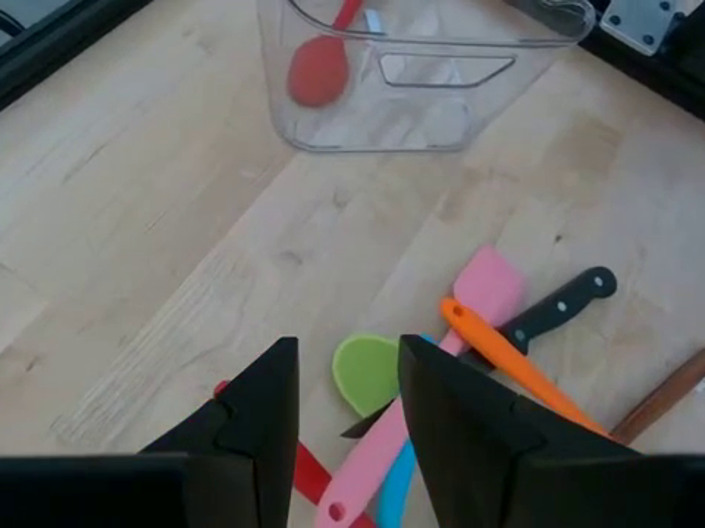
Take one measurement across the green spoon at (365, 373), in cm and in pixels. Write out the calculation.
Physical size ≈ 4.4 cm
Edge pixels: (365, 335), (365, 418)
Size in pixels = 418 − 335 = 83 px
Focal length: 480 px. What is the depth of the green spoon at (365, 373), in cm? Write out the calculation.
Depth = focal length × physical size / size in pixels = 480 × 4.4 / 83 = 25.4 cm
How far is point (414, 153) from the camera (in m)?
0.33
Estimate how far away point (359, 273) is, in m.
0.29
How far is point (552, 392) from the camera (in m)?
0.25
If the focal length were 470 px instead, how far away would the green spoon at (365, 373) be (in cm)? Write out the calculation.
Depth = focal length × physical size / size in pixels = 470 × 4.4 / 83 = 24.9 cm
